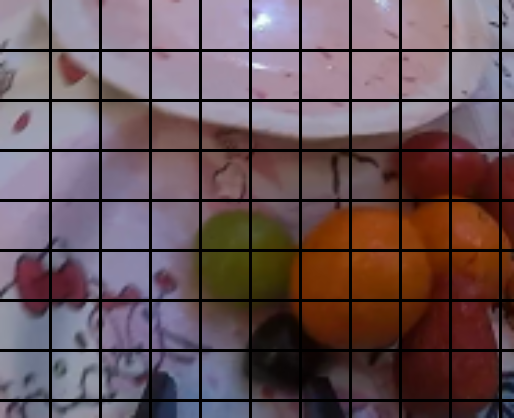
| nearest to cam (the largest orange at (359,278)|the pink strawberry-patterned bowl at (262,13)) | largest orange |
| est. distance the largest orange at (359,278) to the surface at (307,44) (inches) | 4.6 |
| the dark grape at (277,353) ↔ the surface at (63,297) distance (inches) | 2.7 |
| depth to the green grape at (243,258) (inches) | 4.8 |
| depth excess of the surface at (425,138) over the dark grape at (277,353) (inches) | 1.2 |
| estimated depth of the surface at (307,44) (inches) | 7.0 |
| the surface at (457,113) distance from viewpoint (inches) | 6.6 |
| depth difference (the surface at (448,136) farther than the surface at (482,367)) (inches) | 2.0 |
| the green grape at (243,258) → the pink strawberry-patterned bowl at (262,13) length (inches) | 4.7 |
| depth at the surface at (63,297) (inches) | 4.7 |
